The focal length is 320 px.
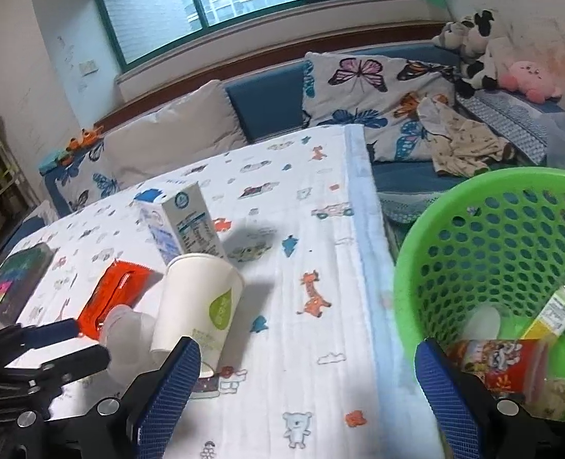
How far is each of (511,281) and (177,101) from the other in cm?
128.2

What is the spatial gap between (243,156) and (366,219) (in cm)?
32.7

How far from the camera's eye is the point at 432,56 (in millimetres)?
1060

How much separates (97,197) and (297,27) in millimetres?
1436

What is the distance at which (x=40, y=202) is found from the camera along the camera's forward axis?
5.236 ft

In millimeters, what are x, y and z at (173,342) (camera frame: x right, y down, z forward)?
(-78, 77, 203)

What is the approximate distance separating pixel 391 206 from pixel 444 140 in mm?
328

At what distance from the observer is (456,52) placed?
1.021 metres

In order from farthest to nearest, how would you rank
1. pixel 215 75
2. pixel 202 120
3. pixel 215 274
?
pixel 215 75
pixel 202 120
pixel 215 274

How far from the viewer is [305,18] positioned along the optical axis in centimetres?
158.3

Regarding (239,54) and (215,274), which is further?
(239,54)

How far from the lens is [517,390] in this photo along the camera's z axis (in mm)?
197

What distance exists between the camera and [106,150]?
1.244 m

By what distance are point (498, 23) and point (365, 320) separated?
3.981 feet

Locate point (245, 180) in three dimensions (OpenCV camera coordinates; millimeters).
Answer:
(-57, -76, 487)

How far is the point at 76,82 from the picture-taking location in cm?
142.5

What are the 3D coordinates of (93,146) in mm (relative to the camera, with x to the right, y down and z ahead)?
(-950, -435, 1359)

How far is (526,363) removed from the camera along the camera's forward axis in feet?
0.675

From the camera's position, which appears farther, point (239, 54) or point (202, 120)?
point (239, 54)

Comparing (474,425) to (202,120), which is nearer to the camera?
(474,425)

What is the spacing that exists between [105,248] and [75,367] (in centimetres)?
35.5

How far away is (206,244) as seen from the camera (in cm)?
28.3

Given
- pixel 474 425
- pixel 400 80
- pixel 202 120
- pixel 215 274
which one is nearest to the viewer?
pixel 474 425
